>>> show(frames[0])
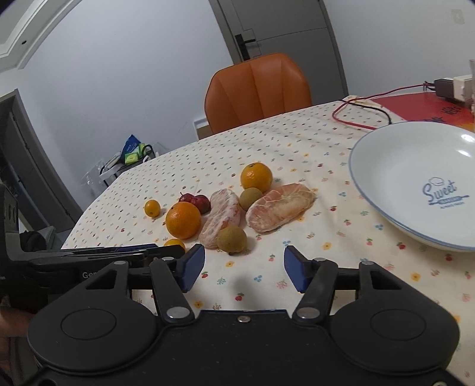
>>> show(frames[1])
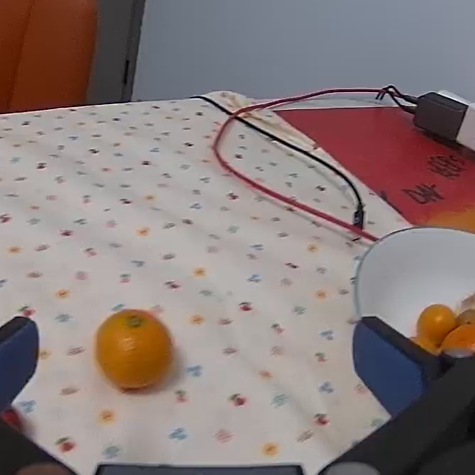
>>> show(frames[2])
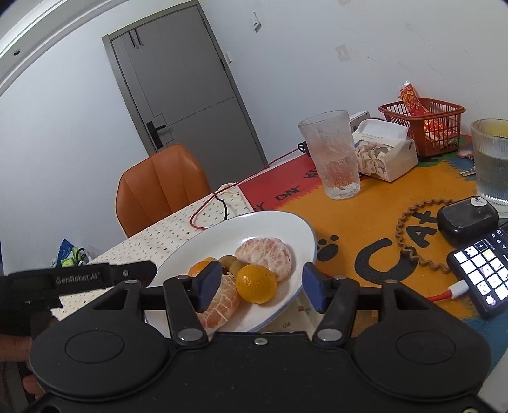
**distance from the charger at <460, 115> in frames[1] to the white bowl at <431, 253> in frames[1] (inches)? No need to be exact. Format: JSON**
{"result_in": 12}

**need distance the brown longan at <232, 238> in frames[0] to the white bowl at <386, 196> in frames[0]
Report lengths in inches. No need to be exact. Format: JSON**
{"result_in": 6}

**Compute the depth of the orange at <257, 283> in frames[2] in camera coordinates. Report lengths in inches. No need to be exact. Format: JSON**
{"result_in": 8}

